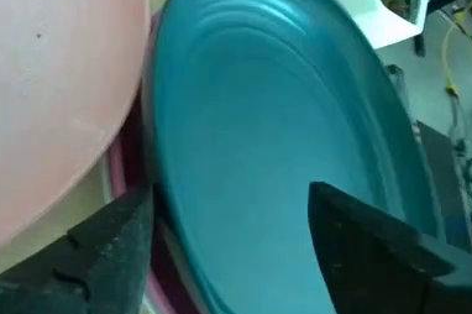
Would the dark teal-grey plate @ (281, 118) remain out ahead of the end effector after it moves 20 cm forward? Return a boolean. False
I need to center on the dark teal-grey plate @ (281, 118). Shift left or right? Right
